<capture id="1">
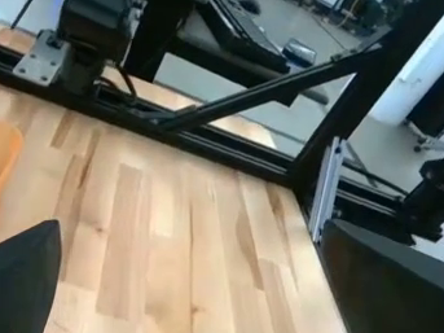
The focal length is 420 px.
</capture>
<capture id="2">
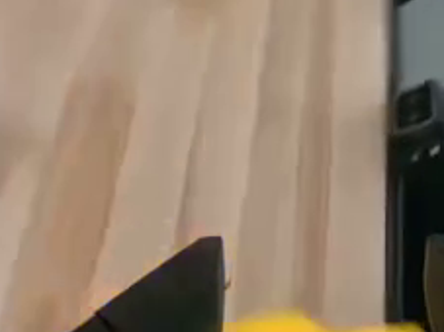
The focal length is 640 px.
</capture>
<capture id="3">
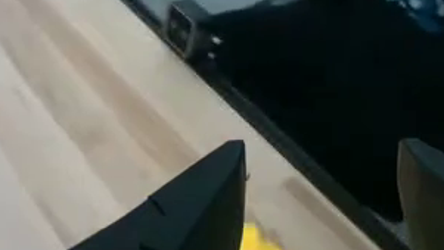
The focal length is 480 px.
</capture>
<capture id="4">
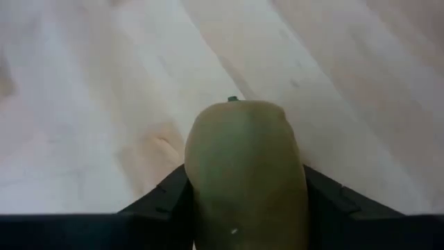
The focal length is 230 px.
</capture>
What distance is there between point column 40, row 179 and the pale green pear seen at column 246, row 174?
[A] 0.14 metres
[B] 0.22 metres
[A] 0.14 metres
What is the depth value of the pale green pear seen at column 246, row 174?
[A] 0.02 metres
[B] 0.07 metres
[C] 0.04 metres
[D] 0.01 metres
[B] 0.07 metres
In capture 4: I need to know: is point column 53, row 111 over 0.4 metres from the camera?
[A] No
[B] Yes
[A] No
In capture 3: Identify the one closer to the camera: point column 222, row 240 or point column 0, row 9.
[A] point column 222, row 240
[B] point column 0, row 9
[A] point column 222, row 240
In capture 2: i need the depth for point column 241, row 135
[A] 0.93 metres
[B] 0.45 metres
[B] 0.45 metres
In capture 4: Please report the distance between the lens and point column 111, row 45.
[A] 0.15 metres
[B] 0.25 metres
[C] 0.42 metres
[A] 0.15 metres
